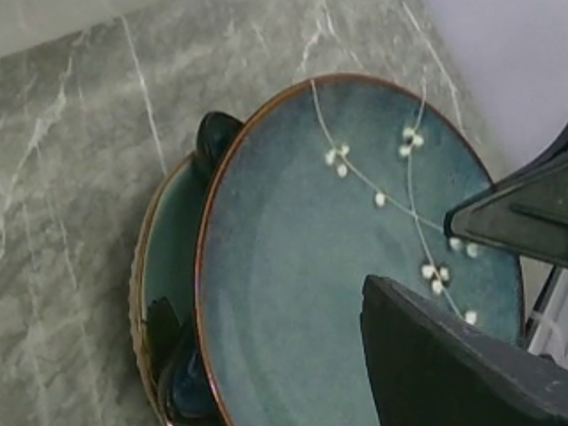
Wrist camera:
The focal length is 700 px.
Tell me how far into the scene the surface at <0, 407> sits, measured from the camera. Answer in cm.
29.2 cm or so.

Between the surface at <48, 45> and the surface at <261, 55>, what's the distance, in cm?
17.7 cm

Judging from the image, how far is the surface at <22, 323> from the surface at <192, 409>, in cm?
Just about 9.4 cm.

